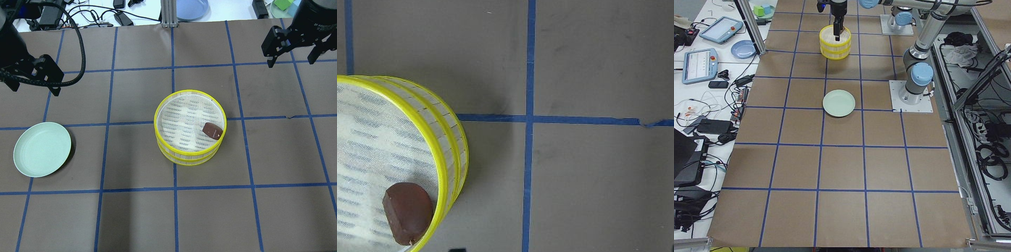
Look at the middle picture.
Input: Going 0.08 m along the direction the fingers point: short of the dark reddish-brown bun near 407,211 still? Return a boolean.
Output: true
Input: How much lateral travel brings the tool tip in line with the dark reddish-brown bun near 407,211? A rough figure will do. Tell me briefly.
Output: 0.15 m left, roughly.
